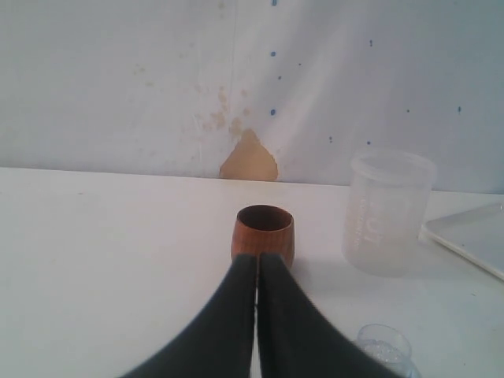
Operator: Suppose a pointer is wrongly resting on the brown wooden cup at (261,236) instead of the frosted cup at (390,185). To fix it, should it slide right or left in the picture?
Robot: right
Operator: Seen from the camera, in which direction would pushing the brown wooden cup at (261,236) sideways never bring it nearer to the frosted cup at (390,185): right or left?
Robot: left
